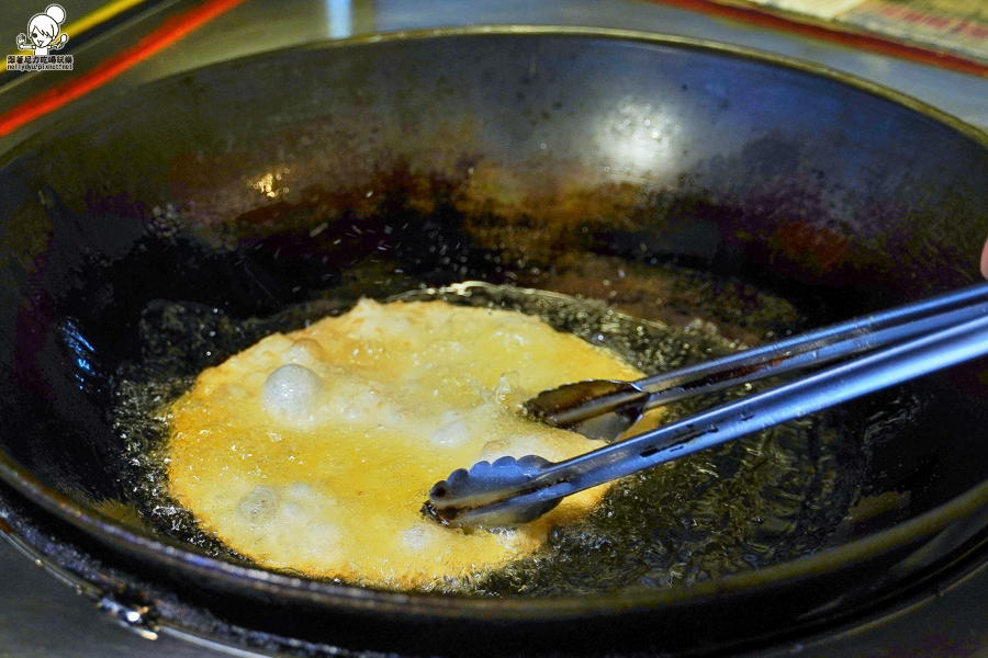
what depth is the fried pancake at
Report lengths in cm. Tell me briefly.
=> 47.0 centimeters from the camera.
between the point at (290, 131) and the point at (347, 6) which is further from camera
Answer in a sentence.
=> I'd go with the point at (347, 6).
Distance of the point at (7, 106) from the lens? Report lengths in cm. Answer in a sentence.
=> Its depth is about 52.2 centimeters.
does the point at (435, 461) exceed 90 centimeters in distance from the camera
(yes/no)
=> no
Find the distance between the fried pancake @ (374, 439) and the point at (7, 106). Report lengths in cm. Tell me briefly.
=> About 22.4 centimeters.
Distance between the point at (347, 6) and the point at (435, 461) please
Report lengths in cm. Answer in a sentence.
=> It's about 30.1 centimeters.
